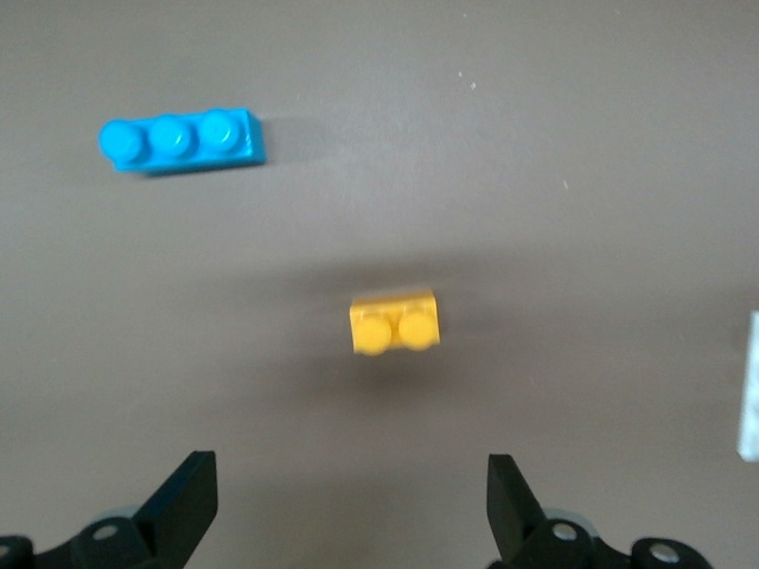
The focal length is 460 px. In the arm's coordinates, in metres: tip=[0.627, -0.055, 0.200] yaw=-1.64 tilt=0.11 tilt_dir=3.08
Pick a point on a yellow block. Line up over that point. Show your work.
Yellow block: at (388, 323)
Going straight down, the gripper lands at: (368, 332)
Error right in the image ≈ 0.015 m
Error up in the image ≈ 0.005 m
Image right, in the arm's axes = (cos(yaw), sin(yaw)) = (cos(-1.64), sin(-1.64)) = (-0.069, -0.998)
Image up, in the arm's axes = (-sin(yaw), cos(yaw)) = (0.998, -0.069)
Move = error right * image right + error up * image up = 0.015 * (-0.069, -0.998) + 0.005 * (0.998, -0.069) = (0.004, -0.015) m
Target = tip + move = (0.627, -0.055) + (0.004, -0.015) = (0.631, -0.070) m
Length of the move = sqrt(0.004^2 + (-0.015)^2) = 0.016 m
Lined up before moving (within 0.02 m)? 0.016 < 0.02, so yes
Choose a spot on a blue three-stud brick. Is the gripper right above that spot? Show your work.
Blue three-stud brick: at (215, 139)
Going straight down, the gripper lands at: (368, 332)
Error right in the image ≈ -0.094 m
Error up in the image ≈ 0.131 m
Image right, in the arm's axes = (cos(yaw), sin(yaw)) = (cos(-1.64), sin(-1.64)) = (-0.069, -0.998)
Image up, in the arm's axes = (-sin(yaw), cos(yaw)) = (0.998, -0.069)
Move = error right * image right + error up * image up = -0.094 * (-0.069, -0.998) + 0.131 * (0.998, -0.069) = (0.137, 0.085) m
Target = tip + move = (0.627, -0.055) + (0.137, 0.085) = (0.764, 0.030) m
Length of the move = sqrt(0.137^2 + 0.085^2) = 0.161 m
Lined up (within 0.02 m)? 0.161 >= 0.02, so no
